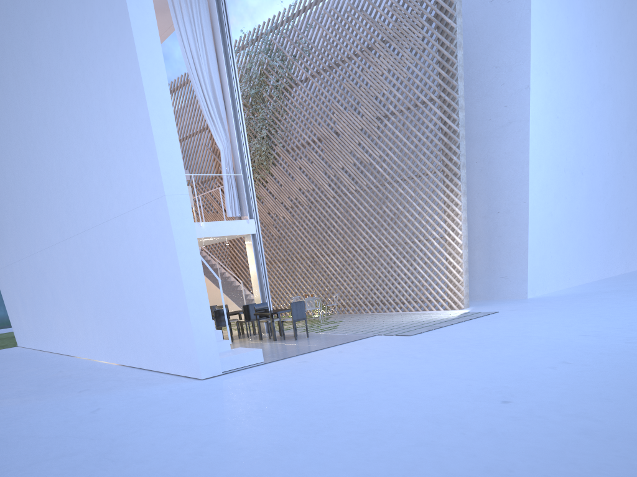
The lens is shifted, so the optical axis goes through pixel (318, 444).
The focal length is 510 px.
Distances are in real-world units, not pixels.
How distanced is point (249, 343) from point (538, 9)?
517 centimetres

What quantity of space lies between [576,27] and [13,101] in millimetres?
6915

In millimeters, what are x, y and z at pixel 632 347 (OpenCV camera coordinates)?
(2098, -646, 3422)

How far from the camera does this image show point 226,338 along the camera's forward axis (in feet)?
22.1

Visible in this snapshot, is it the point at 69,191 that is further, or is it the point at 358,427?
the point at 69,191

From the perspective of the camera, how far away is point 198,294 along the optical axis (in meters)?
4.04

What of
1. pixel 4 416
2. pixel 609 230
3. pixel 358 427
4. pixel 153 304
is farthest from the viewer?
pixel 609 230

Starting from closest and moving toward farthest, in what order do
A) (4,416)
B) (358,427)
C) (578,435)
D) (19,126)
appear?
(578,435) → (358,427) → (4,416) → (19,126)

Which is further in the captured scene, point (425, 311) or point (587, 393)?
point (425, 311)

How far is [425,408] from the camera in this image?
105 inches

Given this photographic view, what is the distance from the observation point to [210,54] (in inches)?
225

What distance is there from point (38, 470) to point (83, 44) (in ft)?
11.9

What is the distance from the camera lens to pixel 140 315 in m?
4.79

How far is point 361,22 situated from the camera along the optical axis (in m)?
6.40

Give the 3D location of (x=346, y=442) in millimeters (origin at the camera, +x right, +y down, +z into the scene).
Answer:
(128, -7, 2322)

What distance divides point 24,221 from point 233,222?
3017 millimetres

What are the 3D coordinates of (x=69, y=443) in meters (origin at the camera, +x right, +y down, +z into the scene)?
(-1.40, 0.00, 2.87)

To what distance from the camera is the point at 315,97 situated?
7.19 m

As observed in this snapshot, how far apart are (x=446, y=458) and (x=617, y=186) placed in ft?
27.7

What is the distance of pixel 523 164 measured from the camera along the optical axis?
6.49 meters

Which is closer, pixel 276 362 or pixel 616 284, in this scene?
pixel 276 362

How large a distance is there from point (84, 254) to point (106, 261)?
0.61 meters

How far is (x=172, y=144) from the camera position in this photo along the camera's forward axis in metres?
3.71
